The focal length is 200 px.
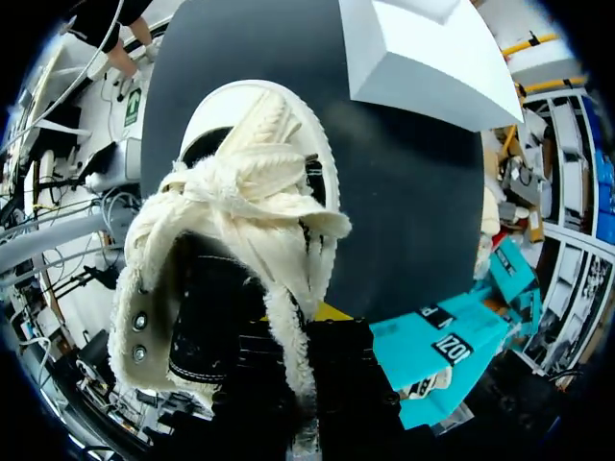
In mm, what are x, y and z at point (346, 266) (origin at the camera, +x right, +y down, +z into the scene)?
(62, 62, 320)

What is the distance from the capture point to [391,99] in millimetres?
247

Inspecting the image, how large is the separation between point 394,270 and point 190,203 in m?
0.337

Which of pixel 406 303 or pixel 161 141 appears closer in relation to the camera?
pixel 161 141

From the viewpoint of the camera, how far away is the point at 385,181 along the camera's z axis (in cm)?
30.0

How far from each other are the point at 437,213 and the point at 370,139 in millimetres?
182

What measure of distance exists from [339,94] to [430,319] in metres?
0.432

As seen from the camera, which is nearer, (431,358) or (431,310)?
(431,358)

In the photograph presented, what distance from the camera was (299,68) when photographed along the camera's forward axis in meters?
0.255

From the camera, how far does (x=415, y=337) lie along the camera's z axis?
280 mm

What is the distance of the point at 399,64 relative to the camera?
0.493 feet

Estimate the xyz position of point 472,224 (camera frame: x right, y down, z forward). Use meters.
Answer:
(0.350, -0.008, 0.330)

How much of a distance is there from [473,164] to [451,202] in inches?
4.35

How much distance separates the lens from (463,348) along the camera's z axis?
214 millimetres

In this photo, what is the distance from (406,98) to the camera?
0.766 feet

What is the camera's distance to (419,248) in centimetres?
32.6

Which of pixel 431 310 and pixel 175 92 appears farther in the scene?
pixel 431 310
